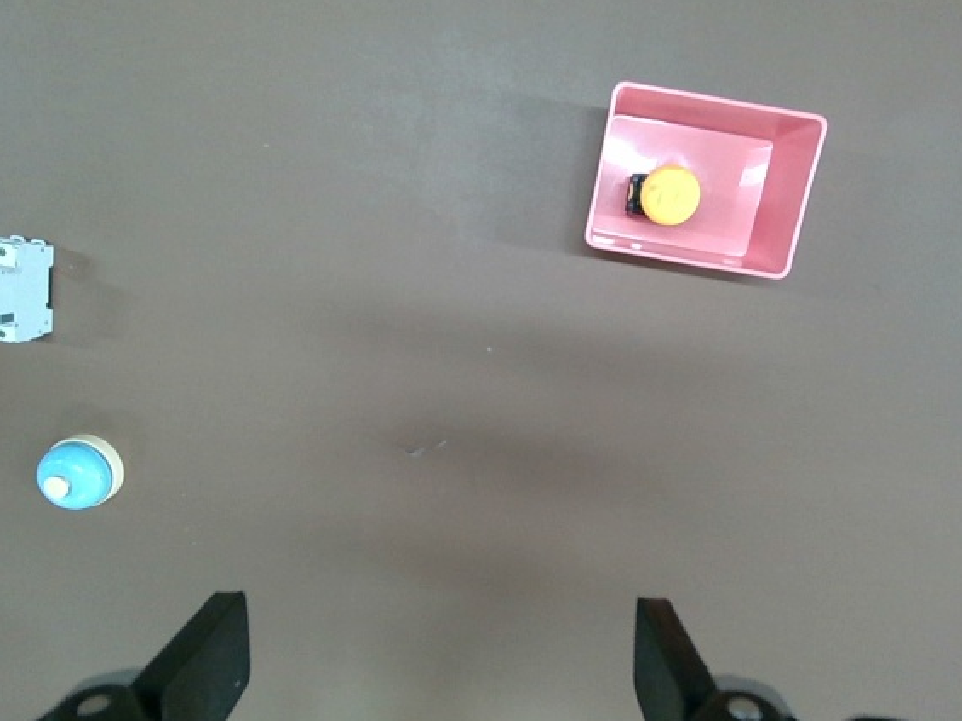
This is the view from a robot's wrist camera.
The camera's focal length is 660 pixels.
Between the pink bin @ (753, 154) and the yellow button @ (669, 188), the one closer to the camera is the yellow button.
The real width of the yellow button @ (669, 188) is roughly 4 centimeters.
Measured in 3D, the distance from the pink bin @ (753, 154) to the yellow button @ (669, 188) is 12 centimeters.
